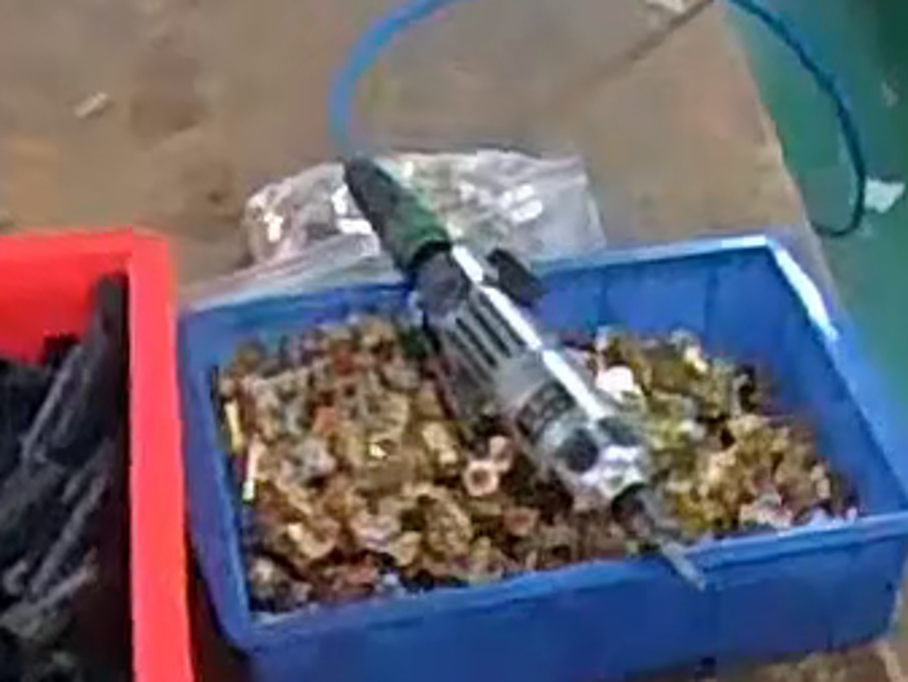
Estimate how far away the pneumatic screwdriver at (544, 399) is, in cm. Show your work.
Edges: (346, 162), (701, 587)
True size parallel to the image plane ≈ 24.0 cm
Size in pixels = √((701 − 346)² + (587 − 162)²) = 554 px
Focal length ≈ 1840 px
Distance = focal length × true size / size in pixels = 1840 × 24.0 / 554 = 79.7 cm
